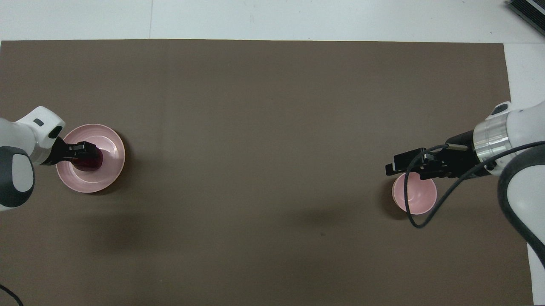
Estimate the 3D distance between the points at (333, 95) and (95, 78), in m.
0.741
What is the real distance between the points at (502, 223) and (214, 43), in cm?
102.7
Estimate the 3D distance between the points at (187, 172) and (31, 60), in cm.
62.8
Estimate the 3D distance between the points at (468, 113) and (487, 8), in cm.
37.9
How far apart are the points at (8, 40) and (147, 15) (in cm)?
44.9
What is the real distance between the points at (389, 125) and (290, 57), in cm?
37.3
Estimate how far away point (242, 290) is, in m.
0.825
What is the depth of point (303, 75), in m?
0.923
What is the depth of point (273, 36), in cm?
93.6
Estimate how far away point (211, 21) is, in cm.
94.0
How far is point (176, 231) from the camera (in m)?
0.848
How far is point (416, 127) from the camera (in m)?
0.895
